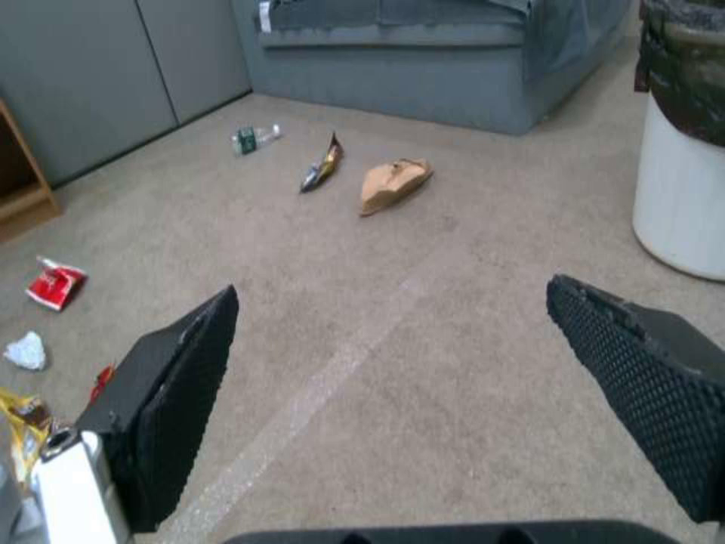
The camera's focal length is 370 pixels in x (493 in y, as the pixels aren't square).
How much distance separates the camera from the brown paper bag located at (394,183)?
The z-distance from the camera to the brown paper bag located at (394,183) is 0.795 m.
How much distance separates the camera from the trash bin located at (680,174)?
The z-distance from the camera to the trash bin located at (680,174) is 0.490 m.
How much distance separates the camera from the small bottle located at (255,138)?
The z-distance from the camera to the small bottle located at (255,138) is 1.243 m.
